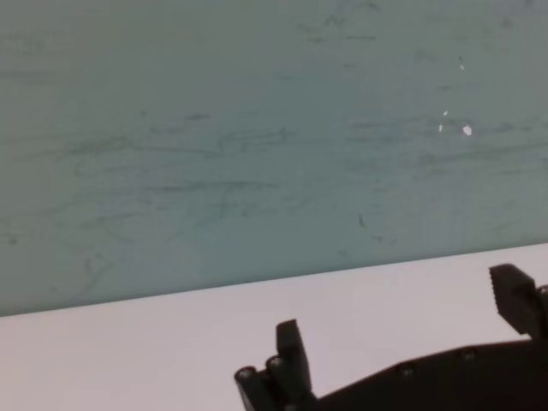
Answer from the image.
For the surface at 74,42 versus the surface at 503,172, closer to the camera is the surface at 74,42.
The depth of the surface at 21,391 is 36 cm.
Measured in 3D, the distance from the surface at 503,172 to the surface at 74,42 is 40 cm.
